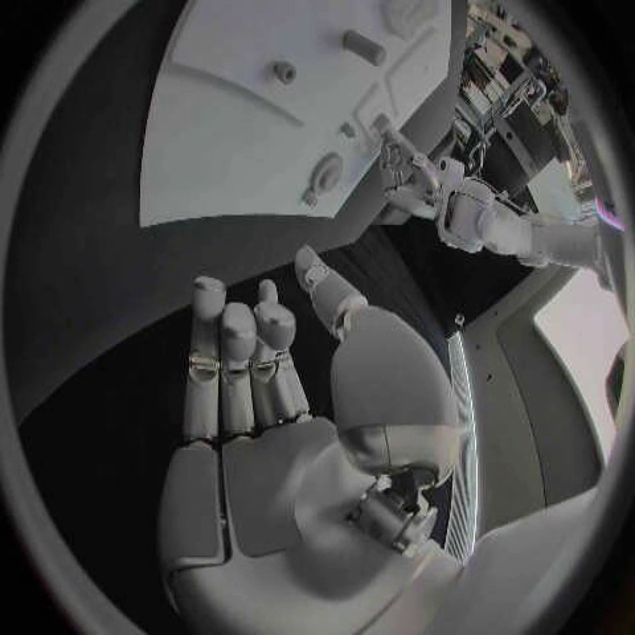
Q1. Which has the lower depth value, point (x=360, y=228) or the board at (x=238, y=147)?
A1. board at (x=238, y=147)

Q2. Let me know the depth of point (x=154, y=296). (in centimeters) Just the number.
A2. 17.4

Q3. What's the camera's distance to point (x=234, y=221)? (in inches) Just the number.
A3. 8.4

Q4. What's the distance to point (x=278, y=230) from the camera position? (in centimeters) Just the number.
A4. 30.8

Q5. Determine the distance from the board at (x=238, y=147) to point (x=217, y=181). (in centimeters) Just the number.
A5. 3.3

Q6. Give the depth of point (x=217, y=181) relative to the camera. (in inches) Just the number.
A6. 5.4

